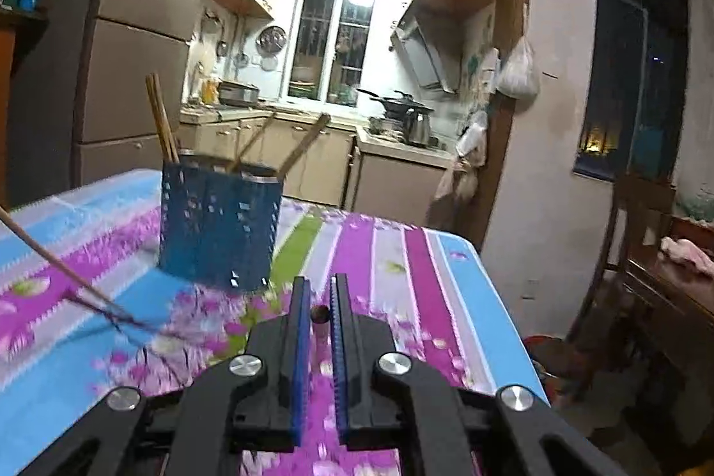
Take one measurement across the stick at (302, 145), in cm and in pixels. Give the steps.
Actual size ≈ 8.9 cm
Opposite edges: (277, 178), (327, 114)
Apparent size = sqrt((327 - 277)^2 + (178 - 114)^2) = 81 px
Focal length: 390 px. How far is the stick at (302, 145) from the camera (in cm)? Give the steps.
Distance from the camera = focal length * actual size / apparent size = 390 * 8.9 / 81 = 42.9 cm
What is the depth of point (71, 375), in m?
0.250
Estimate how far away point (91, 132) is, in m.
0.958
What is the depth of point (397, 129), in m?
2.313
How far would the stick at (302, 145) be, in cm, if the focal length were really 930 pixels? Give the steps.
Distance from the camera = focal length * actual size / apparent size = 930 * 8.9 / 81 = 102.2 cm
